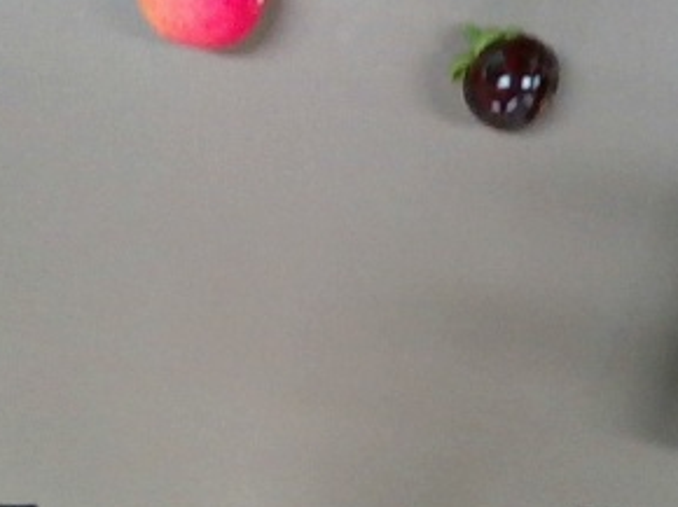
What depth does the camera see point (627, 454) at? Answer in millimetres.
about 646 millimetres
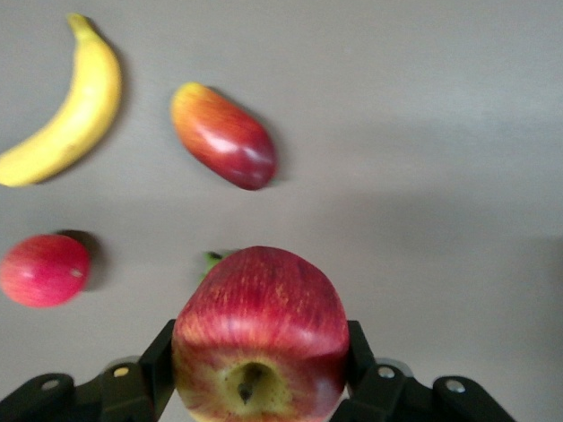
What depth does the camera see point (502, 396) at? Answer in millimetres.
about 429 millimetres
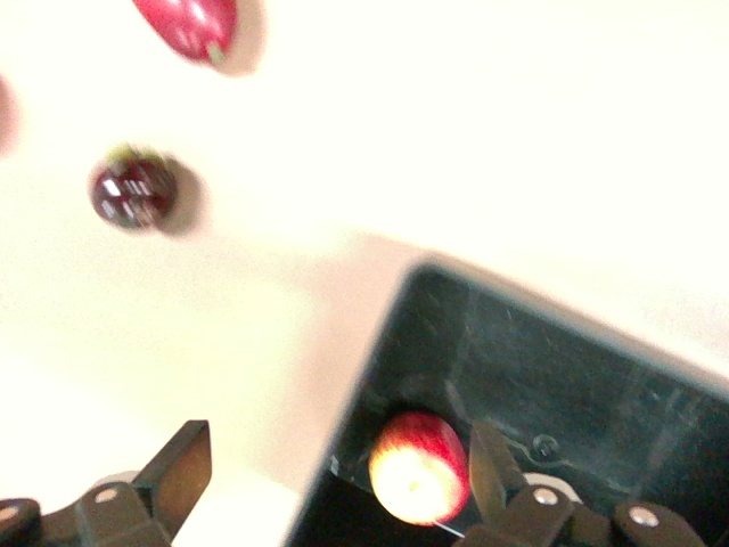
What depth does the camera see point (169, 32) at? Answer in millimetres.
about 291 millimetres
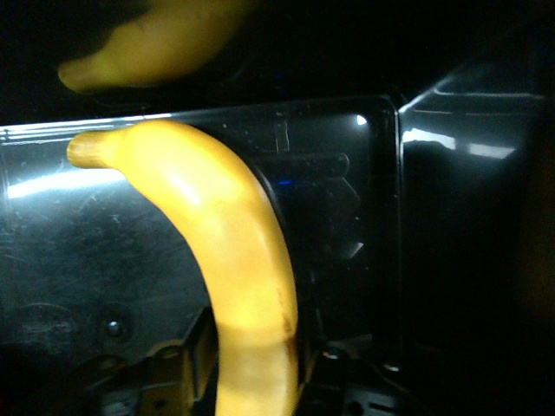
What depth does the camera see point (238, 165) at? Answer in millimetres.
about 130 millimetres
